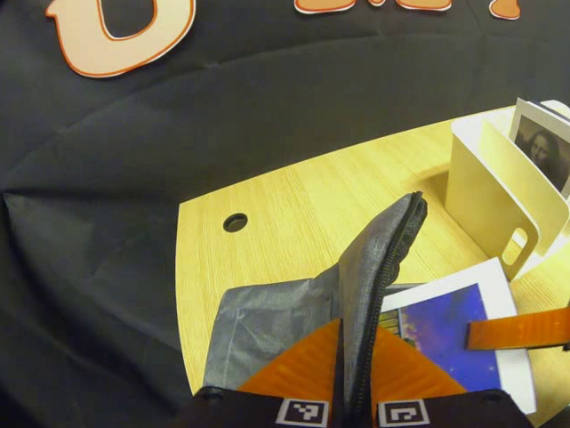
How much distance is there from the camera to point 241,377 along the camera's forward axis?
1.067 feet

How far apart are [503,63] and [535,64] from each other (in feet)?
0.681

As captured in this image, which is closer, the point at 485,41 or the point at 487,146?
the point at 487,146

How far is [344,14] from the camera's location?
0.433m

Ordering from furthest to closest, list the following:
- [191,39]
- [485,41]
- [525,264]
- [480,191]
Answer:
[485,41], [191,39], [480,191], [525,264]

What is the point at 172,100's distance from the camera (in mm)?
515

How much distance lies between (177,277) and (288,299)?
0.265 metres

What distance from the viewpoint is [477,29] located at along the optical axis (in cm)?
47.1

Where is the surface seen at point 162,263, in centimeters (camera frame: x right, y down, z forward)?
(-37.7, 16.7, 79.5)

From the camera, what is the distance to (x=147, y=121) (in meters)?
0.534

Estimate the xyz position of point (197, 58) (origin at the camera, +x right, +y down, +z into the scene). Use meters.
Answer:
(-0.189, -0.333, 0.460)

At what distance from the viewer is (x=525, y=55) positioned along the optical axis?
1.768 feet

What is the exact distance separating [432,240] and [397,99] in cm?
42.8

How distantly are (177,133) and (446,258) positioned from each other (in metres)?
0.608

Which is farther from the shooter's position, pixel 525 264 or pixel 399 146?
pixel 399 146

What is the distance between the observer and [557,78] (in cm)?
61.7

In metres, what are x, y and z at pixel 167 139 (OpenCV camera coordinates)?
(-0.270, -0.182, 0.580)

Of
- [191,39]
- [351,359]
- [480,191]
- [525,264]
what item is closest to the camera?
[351,359]

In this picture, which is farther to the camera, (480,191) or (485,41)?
(485,41)

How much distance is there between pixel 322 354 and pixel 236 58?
22.30 inches

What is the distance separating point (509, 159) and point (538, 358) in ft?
1.214

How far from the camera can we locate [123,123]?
51.9 cm

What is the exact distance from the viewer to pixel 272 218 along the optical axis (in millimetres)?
602
